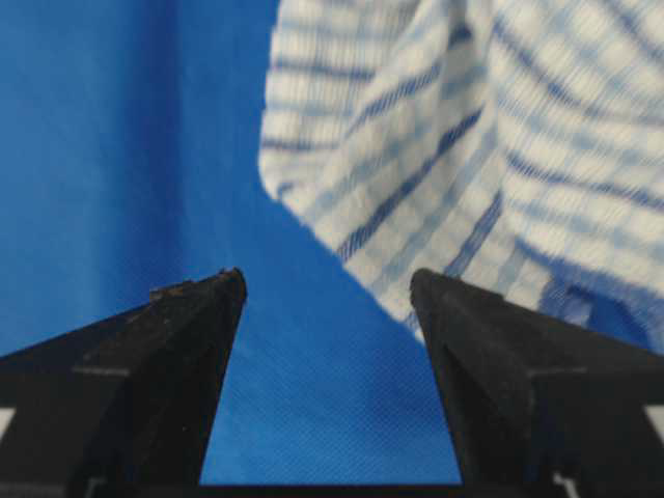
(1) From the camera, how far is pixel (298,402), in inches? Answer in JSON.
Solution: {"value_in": 8.6}
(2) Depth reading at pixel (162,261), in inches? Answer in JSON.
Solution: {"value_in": 8.9}
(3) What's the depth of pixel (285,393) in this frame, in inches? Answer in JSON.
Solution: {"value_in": 8.6}
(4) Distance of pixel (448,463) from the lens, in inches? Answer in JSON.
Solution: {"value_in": 8.4}
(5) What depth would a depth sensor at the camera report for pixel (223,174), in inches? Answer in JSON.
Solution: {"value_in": 9.0}
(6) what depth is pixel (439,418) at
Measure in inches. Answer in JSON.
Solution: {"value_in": 8.4}
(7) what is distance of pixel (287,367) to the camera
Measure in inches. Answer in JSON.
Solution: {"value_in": 8.6}
